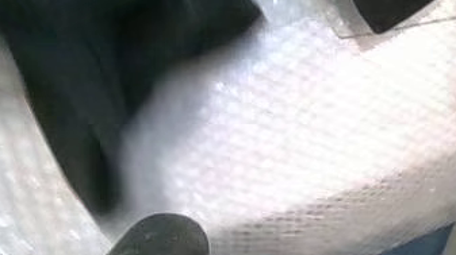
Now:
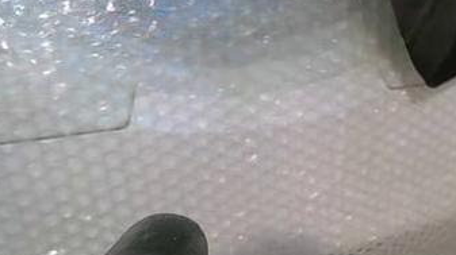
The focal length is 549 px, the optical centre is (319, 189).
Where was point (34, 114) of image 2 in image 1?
out of view
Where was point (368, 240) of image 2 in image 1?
[327, 196]
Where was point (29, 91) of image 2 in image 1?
out of view
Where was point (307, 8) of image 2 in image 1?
out of view
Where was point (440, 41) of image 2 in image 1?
out of view
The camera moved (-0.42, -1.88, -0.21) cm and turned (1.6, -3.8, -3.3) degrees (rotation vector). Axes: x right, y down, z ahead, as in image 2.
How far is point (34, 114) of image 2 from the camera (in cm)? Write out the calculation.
Match in image 1: out of view, so can't triangulate
Estimated depth ~ 25.0 cm
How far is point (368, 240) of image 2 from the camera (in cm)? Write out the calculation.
Match in image 1: (327, 196)
Lens distortion: small
Without the rotation = (327, 196) rotated by (-1.6, 3.8, 3.3) degrees = (363, 213)
Shift in y = 213 - 240 = -27 px
Pixels from centre = 213 - 189 = 24 px
Depth = (focal length * move down - pixels from centre * move ahead) / shift = (549 * (-1.88) - 24 * (-0.21)) / (-27) = (-1032.12 - (-5.04)) / (-27) = -1027.08 / (-27) = 38.0 cm
